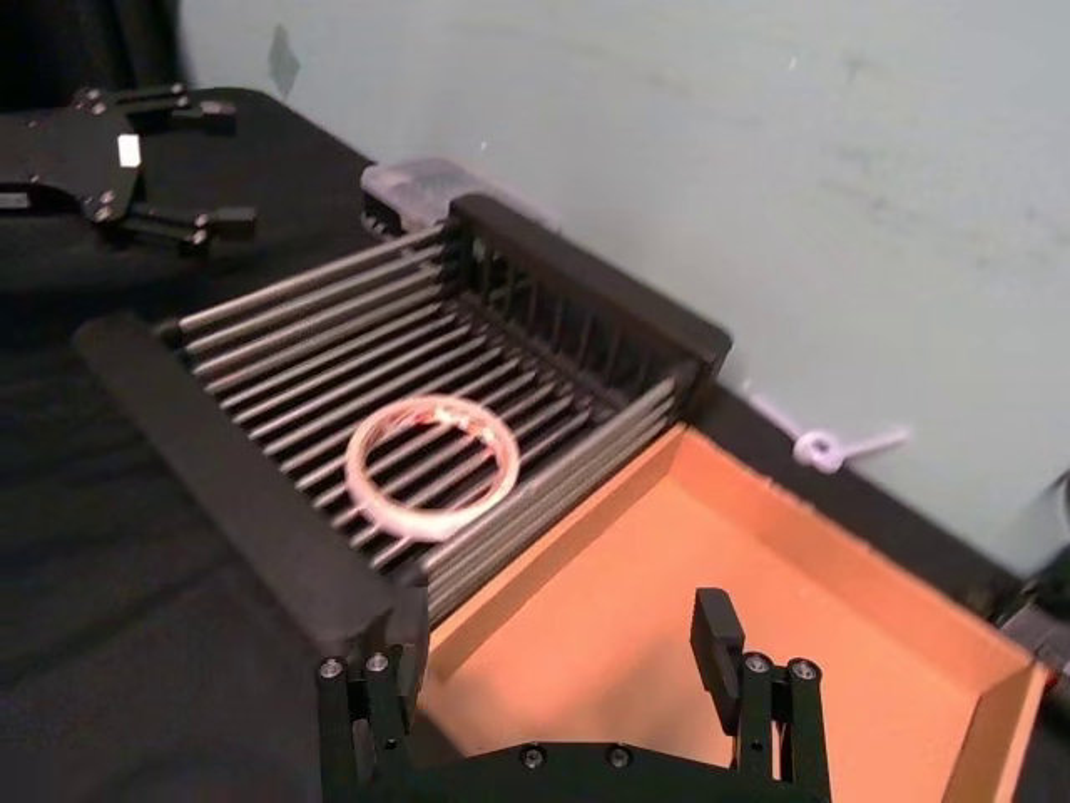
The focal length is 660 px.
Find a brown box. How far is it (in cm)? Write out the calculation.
Position in the image: (587, 618)
Endpoints: (494, 581), (1026, 651)
Size in pixels = sqrt((1026 - 494)^2 + (651 - 581)^2) = 537 px
Physical size: about 24.6 cm
Depth = focal length * physical size / size in pixels = 660 * 24.6 / 537 = 30.2 cm
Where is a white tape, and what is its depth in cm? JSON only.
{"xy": [502, 475], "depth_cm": 36.2}
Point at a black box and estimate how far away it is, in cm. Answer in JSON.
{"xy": [218, 485], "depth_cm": 25.3}
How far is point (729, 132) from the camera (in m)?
0.390
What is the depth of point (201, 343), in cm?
35.1
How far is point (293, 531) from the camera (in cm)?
24.2
